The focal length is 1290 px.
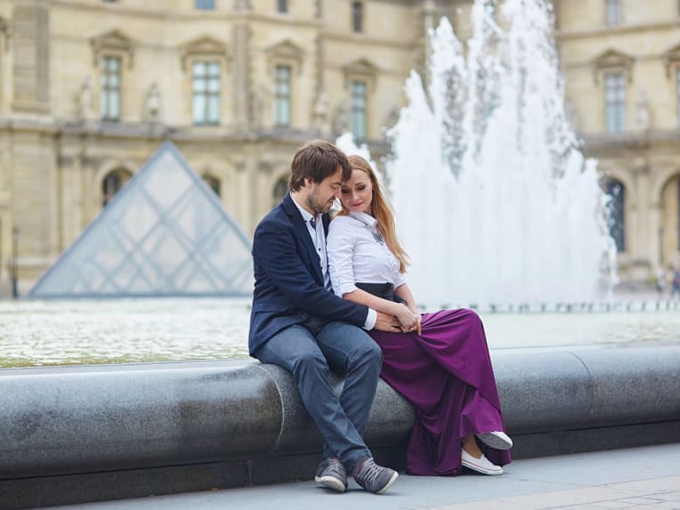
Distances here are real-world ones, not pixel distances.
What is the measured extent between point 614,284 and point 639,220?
5.66 meters

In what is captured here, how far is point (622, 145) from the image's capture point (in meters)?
47.3

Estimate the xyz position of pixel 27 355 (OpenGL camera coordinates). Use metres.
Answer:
(-2.32, -0.75, -9.53)

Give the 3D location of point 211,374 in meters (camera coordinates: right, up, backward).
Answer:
(-0.66, -0.61, -6.62)

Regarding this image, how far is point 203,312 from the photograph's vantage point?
69.2 feet

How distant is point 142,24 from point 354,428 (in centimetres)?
3902

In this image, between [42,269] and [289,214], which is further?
[42,269]

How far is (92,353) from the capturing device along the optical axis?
32.2ft

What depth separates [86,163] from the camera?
42299mm

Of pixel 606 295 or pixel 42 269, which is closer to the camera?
pixel 606 295

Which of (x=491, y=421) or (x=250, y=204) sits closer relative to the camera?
(x=491, y=421)

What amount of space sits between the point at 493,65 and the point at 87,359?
38.0 metres

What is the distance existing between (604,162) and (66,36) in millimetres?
19921

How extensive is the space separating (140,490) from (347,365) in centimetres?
124

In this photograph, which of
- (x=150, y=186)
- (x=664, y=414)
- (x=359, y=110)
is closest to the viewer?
(x=664, y=414)

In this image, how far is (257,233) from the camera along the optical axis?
7.01 metres

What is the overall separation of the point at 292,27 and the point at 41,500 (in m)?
40.3

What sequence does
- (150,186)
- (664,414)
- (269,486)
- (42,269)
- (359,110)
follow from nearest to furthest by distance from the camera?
(269,486), (664,414), (150,186), (42,269), (359,110)

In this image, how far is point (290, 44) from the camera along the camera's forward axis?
45392mm

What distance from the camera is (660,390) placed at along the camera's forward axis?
8.10 m

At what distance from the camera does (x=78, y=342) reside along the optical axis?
461 inches

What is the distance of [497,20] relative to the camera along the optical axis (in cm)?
4731

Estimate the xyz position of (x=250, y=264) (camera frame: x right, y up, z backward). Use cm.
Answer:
(-206, -21, -2958)
